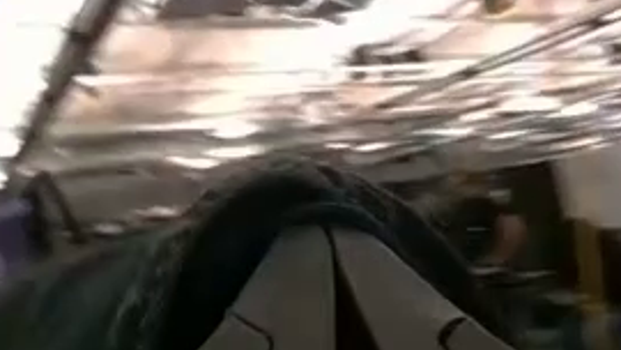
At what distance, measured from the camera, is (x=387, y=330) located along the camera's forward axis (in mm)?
74

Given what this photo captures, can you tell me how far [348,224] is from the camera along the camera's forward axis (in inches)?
4.05

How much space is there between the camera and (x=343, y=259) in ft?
0.296

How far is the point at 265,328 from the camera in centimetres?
7.1
